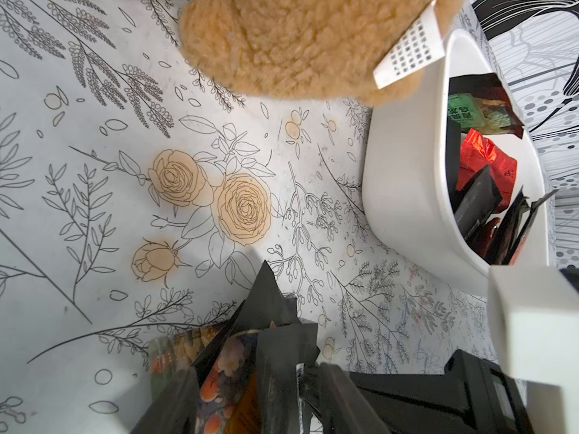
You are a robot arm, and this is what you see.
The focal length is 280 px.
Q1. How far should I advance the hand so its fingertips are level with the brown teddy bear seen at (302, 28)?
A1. 6.7 centimeters

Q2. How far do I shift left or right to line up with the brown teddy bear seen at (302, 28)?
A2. right: 2.0 centimeters

